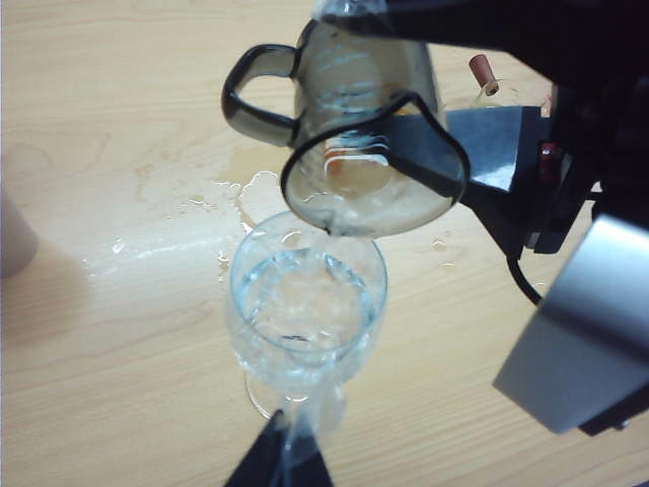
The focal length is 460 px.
The distance from the camera to the tipped measuring cup seen at x=370, y=152 comes out to 146 millimetres.
The distance from the camera to the point at x=82, y=285 comes out to 379 millimetres.
The distance from the camera to the point at x=139, y=367 comes out to 355 millimetres.
The distance from the camera to the point at x=179, y=396 comes out to 349 millimetres.
The distance from the camera to the point at x=83, y=195 comes out to 417 millimetres.
The distance from the camera to the point at x=223, y=246 comes out to 408 millimetres.
As far as I can tell, the point at x=172, y=291 is 385 millimetres from the camera.
